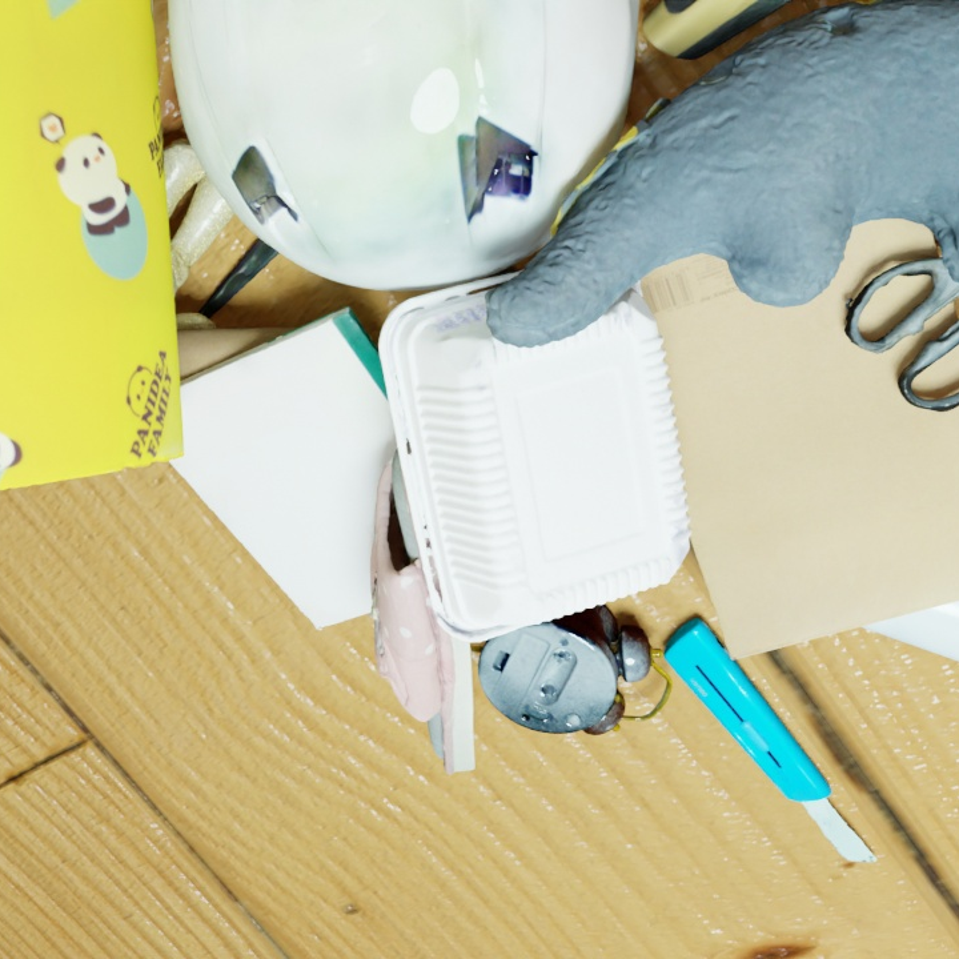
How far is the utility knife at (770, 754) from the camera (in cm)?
74.7
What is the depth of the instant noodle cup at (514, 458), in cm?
57.5
